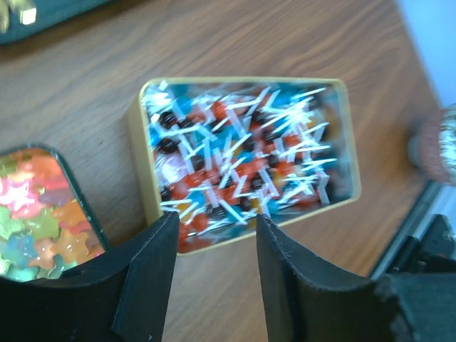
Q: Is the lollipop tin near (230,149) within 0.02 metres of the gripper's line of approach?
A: nope
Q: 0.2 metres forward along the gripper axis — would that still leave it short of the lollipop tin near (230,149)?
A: nope
